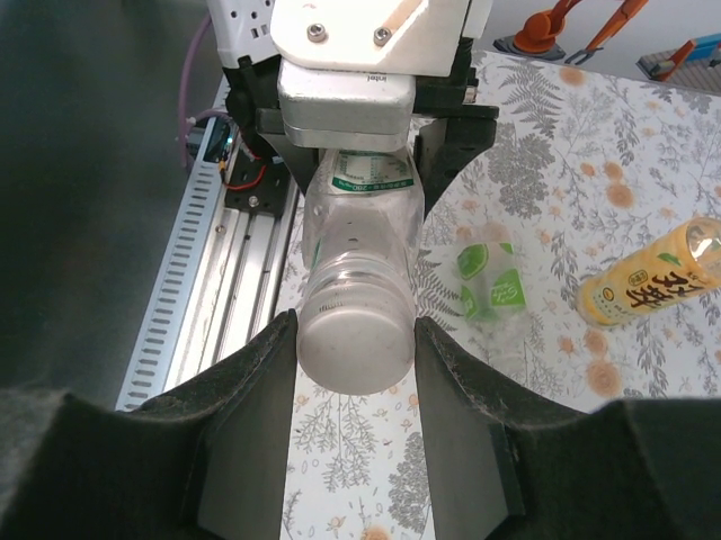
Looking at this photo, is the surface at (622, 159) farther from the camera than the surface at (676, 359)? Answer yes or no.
yes
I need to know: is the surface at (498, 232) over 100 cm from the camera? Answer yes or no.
no
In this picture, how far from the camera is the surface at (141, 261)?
49.2 cm
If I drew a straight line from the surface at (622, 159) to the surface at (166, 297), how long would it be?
63.7 cm
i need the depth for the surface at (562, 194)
59.7 cm
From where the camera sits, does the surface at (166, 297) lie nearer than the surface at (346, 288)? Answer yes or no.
no
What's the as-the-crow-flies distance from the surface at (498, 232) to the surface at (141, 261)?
42.6 cm
